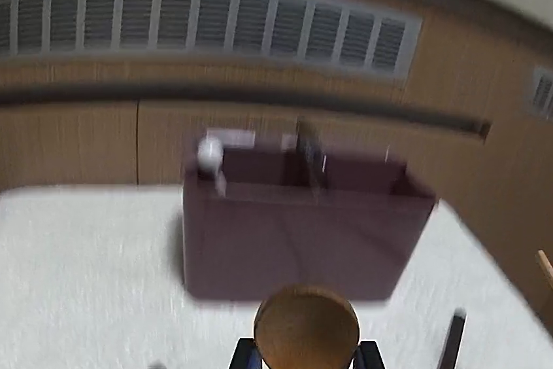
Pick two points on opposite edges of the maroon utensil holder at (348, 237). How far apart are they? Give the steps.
Real span ≈ 17.5 cm
Opposite edges: (184, 224), (425, 223)
Span in pixels = √((425 − 184)² + (224 − 223)²) = 241 px
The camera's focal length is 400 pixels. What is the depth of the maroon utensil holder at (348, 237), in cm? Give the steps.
Distance = focal length × real span ÷ span in pixels = 400 × 17.5 ÷ 241 = 29.0 cm
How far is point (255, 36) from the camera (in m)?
0.36
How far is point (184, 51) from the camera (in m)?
0.35
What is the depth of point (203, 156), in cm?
28.5
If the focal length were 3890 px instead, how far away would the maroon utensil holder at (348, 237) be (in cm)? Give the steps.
Distance = focal length × real span ÷ span in pixels = 3890 × 17.5 ÷ 241 = 282.5 cm
